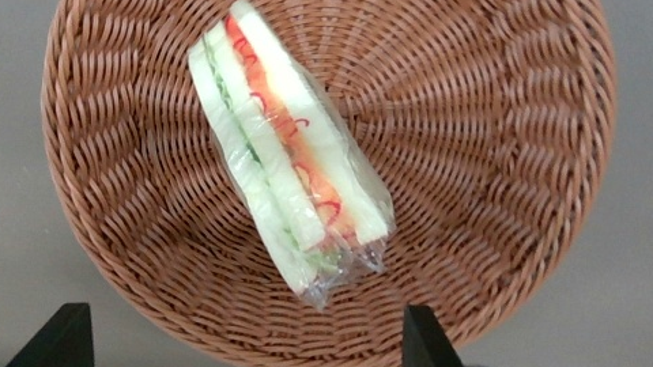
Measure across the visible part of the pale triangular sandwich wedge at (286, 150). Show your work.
Actual size ~ 5.5 cm
Edges: (235, 183), (339, 117)
Apparent size = sqrt((339 - 235)**2 + (183 - 117)**2) = 123 px
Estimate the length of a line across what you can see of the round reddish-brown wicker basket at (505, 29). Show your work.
Actual size ~ 28.6 cm
Edges: (44, 112), (615, 82)
Apparent size = sqrt((615 - 44)**2 + (112 - 82)**2) = 572 px
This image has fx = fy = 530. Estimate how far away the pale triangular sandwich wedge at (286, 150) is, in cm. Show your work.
Distance from the camera = focal length * actual size / apparent size = 530 * 5.5 / 123 = 23.7 cm
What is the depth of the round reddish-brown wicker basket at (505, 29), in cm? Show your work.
Distance from the camera = focal length * actual size / apparent size = 530 * 28.6 / 572 = 26.5 cm
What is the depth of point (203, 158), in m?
0.316
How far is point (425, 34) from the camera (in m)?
0.294
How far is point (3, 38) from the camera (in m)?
0.320
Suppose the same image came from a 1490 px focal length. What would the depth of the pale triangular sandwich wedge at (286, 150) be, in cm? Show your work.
Distance from the camera = focal length * actual size / apparent size = 1490 * 5.5 / 123 = 66.6 cm
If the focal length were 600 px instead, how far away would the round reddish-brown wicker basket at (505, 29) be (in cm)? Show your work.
Distance from the camera = focal length * actual size / apparent size = 600 * 28.6 / 572 = 30.0 cm
